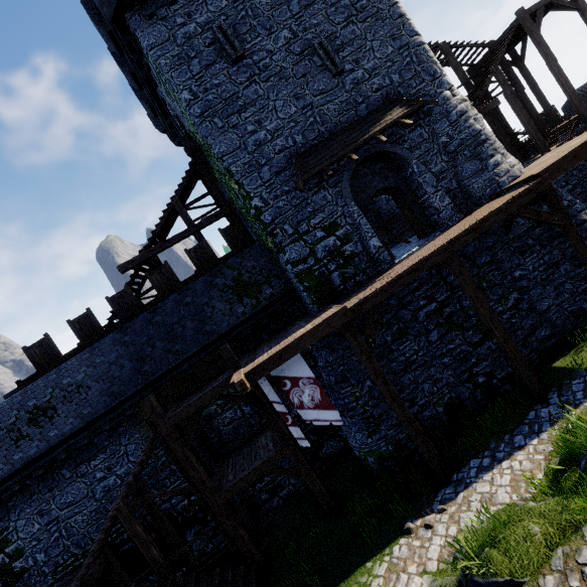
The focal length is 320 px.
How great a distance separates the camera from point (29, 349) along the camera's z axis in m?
13.6

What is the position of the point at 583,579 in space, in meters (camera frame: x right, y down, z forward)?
(3.92, 3.88, 4.39)

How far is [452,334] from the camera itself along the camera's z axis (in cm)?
1224

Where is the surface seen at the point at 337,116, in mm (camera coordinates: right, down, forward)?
(1741, -7032, 13119)

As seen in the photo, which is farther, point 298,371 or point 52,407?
point 52,407

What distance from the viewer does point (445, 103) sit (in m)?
13.5

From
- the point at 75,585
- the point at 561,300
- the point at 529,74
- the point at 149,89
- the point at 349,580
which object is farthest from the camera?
the point at 529,74

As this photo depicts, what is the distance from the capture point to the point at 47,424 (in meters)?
12.5

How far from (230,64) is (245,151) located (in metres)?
3.46

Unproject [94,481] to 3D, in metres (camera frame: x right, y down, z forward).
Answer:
(-8.40, 7.94, 13.05)

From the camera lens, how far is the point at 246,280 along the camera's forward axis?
14425mm

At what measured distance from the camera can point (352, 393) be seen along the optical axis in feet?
37.6

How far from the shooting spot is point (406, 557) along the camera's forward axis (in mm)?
7977

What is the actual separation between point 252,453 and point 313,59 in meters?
15.7

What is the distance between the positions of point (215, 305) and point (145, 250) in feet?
15.3

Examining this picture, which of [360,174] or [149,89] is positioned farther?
[149,89]

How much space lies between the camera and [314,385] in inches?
392

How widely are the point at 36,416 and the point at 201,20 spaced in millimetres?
17003

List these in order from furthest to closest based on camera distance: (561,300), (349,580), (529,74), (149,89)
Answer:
1. (529,74)
2. (149,89)
3. (561,300)
4. (349,580)

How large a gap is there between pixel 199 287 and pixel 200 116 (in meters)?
6.80

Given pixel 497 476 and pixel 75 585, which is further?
pixel 75 585

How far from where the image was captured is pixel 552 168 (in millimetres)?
10713

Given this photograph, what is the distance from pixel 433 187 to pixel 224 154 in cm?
838
